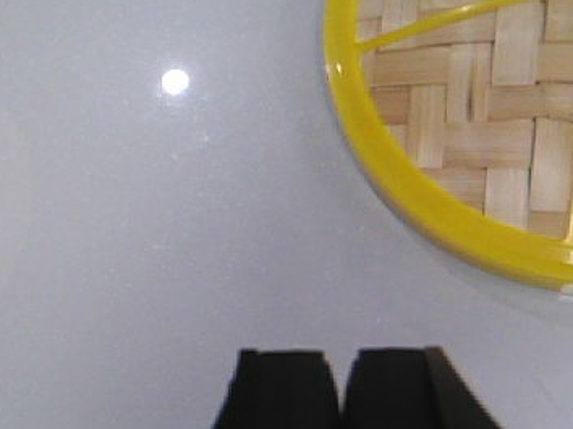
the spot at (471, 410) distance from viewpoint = 10 cm.
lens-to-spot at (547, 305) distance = 30 cm.
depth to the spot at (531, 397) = 29 cm.
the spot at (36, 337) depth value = 33 cm.
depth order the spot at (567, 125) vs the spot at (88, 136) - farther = The spot at (88, 136).
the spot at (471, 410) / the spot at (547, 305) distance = 22 cm.
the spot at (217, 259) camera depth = 33 cm.
